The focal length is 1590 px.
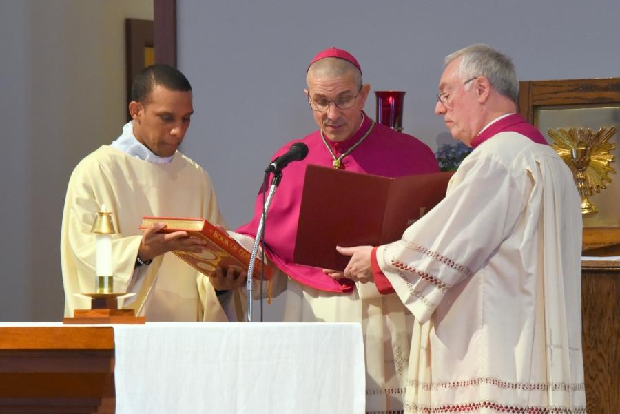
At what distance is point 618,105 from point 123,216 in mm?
3608

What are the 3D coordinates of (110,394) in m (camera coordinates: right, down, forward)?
(-0.64, 0.60, 5.12)

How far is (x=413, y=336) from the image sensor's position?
250 inches

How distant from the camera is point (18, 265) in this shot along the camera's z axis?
11.6 meters

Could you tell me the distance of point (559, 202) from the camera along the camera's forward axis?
5.91m

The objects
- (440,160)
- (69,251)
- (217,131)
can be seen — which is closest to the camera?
(69,251)

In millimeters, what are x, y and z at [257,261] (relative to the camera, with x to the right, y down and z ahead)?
(-220, 227, 6656)

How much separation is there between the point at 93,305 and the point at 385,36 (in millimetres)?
5669

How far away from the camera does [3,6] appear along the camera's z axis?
11.5 m

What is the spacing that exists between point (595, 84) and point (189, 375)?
5275 millimetres

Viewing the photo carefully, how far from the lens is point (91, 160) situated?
732 cm

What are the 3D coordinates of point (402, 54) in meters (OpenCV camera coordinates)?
(0.61, -1.00, 10.44)

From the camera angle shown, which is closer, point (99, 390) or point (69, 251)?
point (99, 390)

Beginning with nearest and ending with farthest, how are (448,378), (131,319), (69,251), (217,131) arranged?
(131,319)
(448,378)
(69,251)
(217,131)

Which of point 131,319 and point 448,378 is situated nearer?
point 131,319

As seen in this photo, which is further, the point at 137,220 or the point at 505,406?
the point at 137,220

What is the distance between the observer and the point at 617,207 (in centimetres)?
961

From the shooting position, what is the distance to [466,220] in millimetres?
5820

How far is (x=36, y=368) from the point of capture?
4738 mm

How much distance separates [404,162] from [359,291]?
101cm

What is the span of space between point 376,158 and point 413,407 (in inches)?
73.8

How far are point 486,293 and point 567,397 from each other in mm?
490

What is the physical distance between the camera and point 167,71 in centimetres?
743
